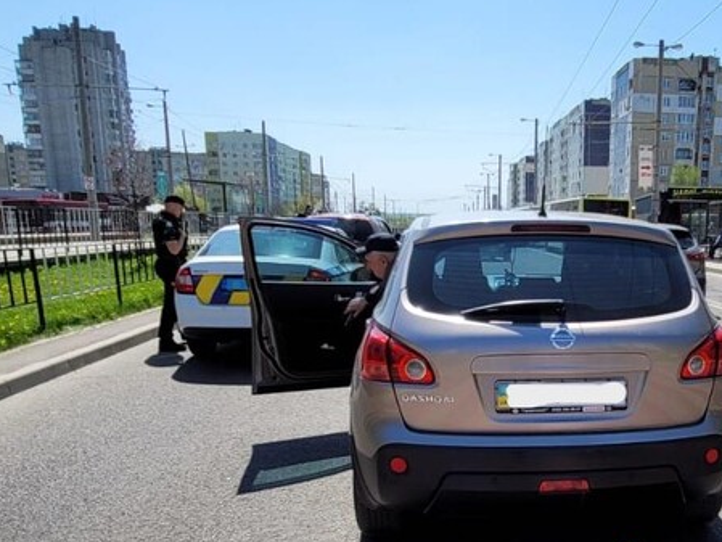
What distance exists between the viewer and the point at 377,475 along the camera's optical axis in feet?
8.15

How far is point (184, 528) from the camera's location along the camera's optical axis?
10.4 feet

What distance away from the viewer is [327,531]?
3.09 m

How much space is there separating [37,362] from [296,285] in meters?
3.50

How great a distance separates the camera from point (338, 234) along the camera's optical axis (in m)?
5.09

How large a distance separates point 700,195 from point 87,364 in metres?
26.9

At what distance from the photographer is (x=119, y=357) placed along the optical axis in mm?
7500

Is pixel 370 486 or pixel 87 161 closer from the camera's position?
pixel 370 486

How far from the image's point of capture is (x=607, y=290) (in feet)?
8.63

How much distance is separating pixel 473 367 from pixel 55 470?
3.08 meters

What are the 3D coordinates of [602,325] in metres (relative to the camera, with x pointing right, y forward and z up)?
(1.00, 2.47, -0.23)

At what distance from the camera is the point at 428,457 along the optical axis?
7.83 ft

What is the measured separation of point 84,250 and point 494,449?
12.2 m

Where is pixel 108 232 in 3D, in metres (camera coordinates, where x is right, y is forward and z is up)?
(-10.48, 25.13, 1.59)

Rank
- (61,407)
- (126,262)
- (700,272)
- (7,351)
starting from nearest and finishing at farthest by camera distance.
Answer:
(61,407) < (7,351) < (700,272) < (126,262)

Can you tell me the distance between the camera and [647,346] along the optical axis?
243 cm

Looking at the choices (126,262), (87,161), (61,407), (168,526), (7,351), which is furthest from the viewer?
(87,161)

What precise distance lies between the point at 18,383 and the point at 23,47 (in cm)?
8388

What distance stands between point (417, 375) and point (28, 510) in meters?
2.50

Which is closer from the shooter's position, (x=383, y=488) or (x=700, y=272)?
(x=383, y=488)

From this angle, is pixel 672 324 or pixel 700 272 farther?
pixel 700 272

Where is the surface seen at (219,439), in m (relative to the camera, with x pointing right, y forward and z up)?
(-1.06, 4.51, -1.27)

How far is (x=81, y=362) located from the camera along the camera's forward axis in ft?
23.0
